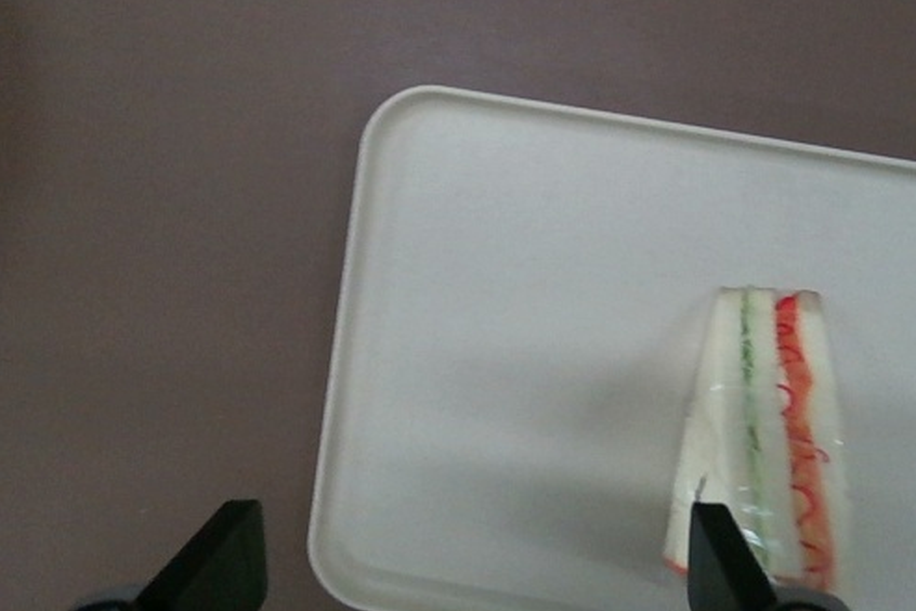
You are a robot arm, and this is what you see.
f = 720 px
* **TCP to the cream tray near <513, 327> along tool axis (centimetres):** 19.5
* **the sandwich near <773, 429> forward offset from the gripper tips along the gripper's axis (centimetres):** 12.5
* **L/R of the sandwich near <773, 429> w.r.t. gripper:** right
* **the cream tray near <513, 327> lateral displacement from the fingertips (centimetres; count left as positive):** -0.2
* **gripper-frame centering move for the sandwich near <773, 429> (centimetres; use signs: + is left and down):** -10.9, 2.9
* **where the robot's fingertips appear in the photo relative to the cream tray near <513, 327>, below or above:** below
